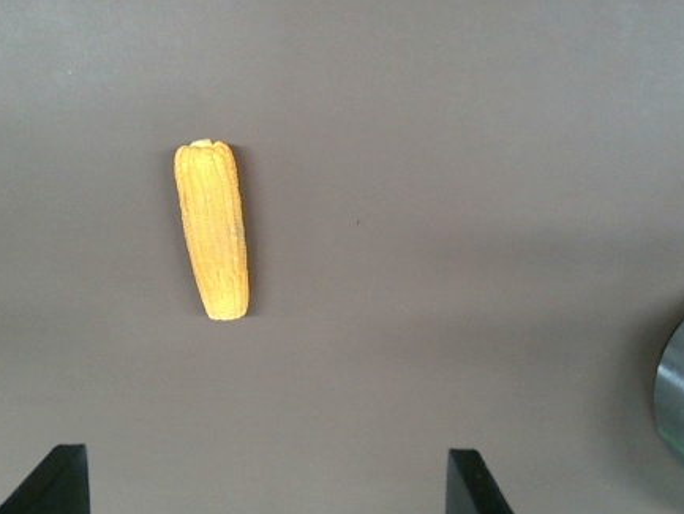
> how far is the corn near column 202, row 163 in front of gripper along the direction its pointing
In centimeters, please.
34 cm
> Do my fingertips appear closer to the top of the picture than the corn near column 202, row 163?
no
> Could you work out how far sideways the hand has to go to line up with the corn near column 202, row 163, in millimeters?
left by 74 mm
